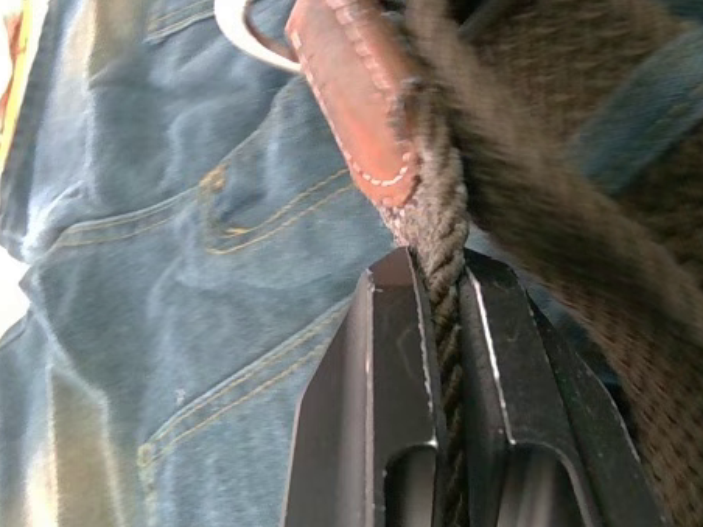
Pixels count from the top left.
Relative to the camera, the point at (156, 336) sits at a depth of 25 centimeters.
The camera depth at the point at (48, 188) is 39 centimeters.
Of the two, the point at (618, 362) and the point at (129, 352), the farther is the point at (129, 352).
The point at (618, 362) and the point at (129, 352) sit about 22 centimeters from each other.
As the crow flies, the point at (62, 495) to the point at (48, 188) is 19 centimeters.
Checking the point at (294, 275) against the point at (674, 201), the one with less depth is the point at (674, 201).
The point at (62, 495) is at a depth of 28 centimeters.
The Euclidean distance from the point at (294, 275) to the point at (156, 336) measures 9 centimeters.
